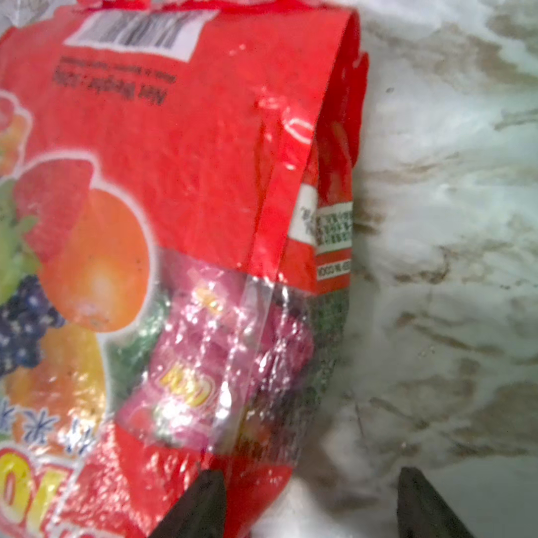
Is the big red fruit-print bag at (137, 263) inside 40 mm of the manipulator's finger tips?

No

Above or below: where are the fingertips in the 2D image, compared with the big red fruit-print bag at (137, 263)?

Below

